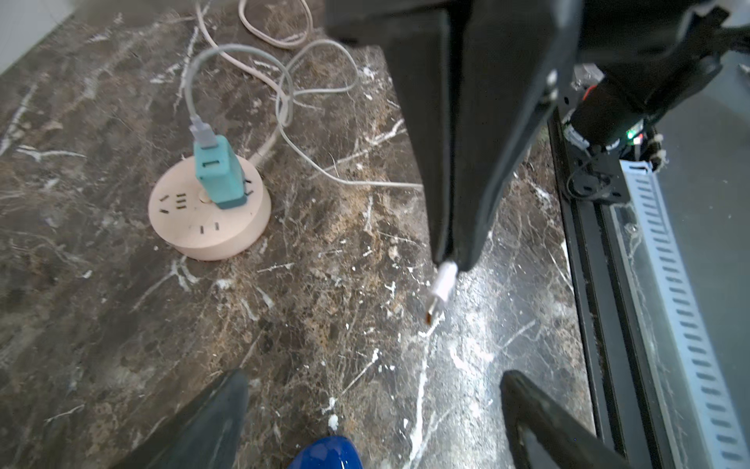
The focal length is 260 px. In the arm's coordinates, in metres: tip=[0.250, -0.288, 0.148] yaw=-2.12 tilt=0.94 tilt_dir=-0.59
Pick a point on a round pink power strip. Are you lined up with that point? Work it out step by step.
Round pink power strip: pixel (209, 233)
Going straight down, the gripper lands at: (363, 378)
Offset right in the picture ≈ -0.139 m
Offset up in the picture ≈ 0.107 m
Picture right, in the arm's axes = (cos(yaw), sin(yaw)) = (cos(-2.12), sin(-2.12)) = (-0.522, -0.853)
Picture up, in the arm's axes = (-sin(yaw), cos(yaw)) = (0.853, -0.522)
Move = offset right × picture right + offset up × picture up = -0.139 × (-0.522, -0.853) + 0.107 × (0.853, -0.522) = (0.164, 0.063) m
Goal = tip + move = (0.250, -0.288) + (0.164, 0.063) = (0.414, -0.225) m
Distance to move = √(0.164² + 0.063²) = 0.176 m
Lined up (within 0.02 m)? 0.176 ≥ 0.02, so no
